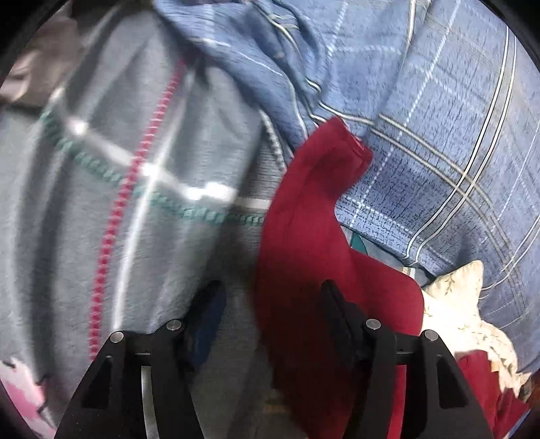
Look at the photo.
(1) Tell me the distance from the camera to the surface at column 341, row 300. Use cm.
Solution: ~10.1 centimetres.
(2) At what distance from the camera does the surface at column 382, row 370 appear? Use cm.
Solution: ~5.2 centimetres.
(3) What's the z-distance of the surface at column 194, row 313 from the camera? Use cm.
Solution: ~8.6 centimetres.
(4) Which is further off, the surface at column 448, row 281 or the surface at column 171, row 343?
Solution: The surface at column 448, row 281.
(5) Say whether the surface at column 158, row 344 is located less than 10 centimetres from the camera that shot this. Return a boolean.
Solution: True
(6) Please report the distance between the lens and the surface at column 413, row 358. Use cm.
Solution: ~6.1 centimetres.
